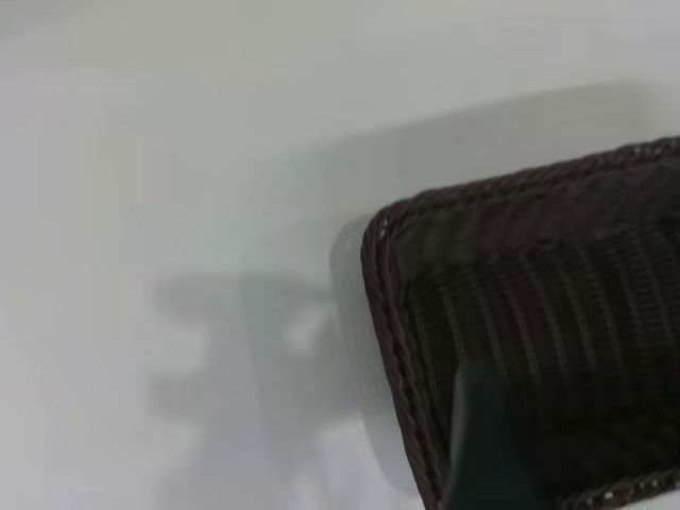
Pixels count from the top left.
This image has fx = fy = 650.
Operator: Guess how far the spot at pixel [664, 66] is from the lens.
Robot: The spot at pixel [664, 66] appears at a camera distance of 0.508 m.
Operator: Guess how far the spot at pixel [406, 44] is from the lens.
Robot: The spot at pixel [406, 44] appears at a camera distance of 0.485 m.
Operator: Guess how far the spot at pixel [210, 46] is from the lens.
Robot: The spot at pixel [210, 46] appears at a camera distance of 0.468 m.
